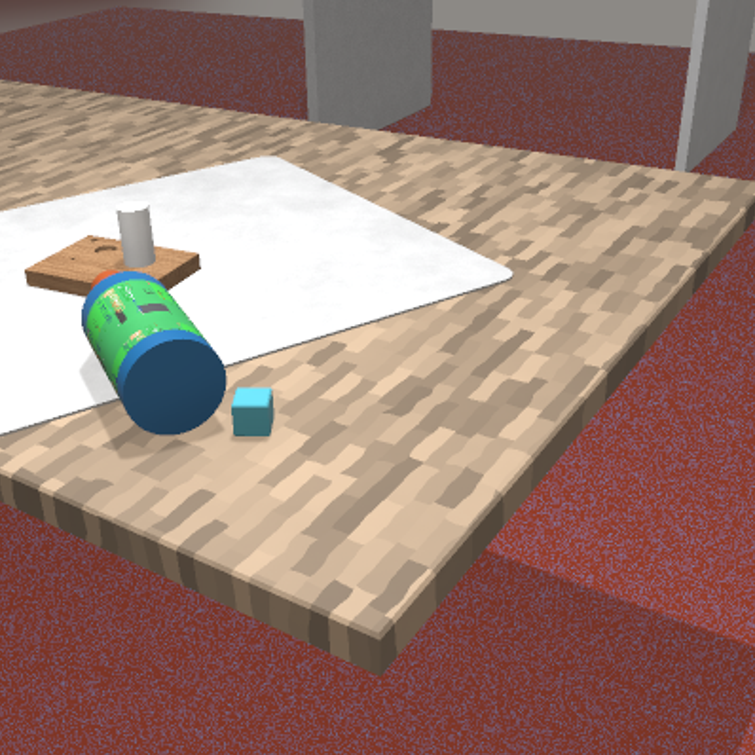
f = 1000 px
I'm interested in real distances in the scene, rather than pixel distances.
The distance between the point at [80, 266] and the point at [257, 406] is 30.0 cm.
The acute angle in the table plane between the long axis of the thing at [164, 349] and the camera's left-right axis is 63 deg.
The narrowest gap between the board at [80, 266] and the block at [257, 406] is 19.3 cm.
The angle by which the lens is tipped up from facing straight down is 61 deg.
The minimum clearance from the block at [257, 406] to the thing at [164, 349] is 0.6 cm.
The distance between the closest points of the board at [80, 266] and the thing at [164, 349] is 3.2 cm.
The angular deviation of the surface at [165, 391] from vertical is 0 deg.
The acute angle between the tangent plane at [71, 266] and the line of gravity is 90 deg.
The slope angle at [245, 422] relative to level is 90 deg.
